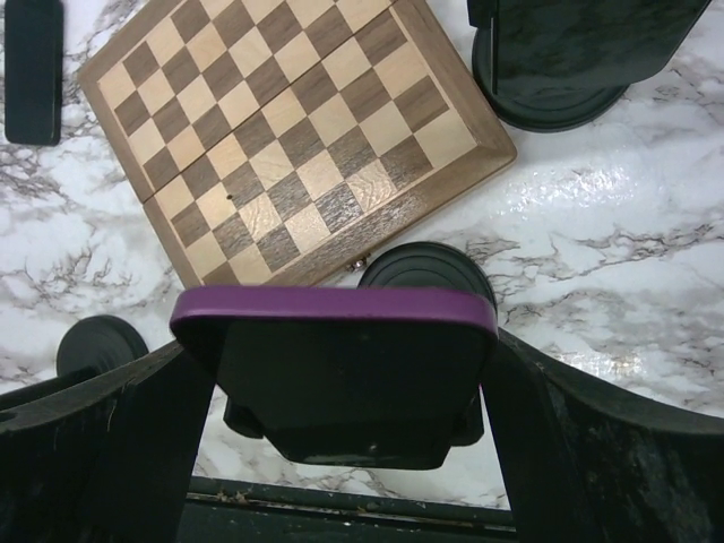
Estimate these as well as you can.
Tell the distance of the fingers tips to the chessboard seen at column 285, row 132. Use a full sentence.
The Euclidean distance from the gripper fingertips to the chessboard seen at column 285, row 132 is 9.8 inches.

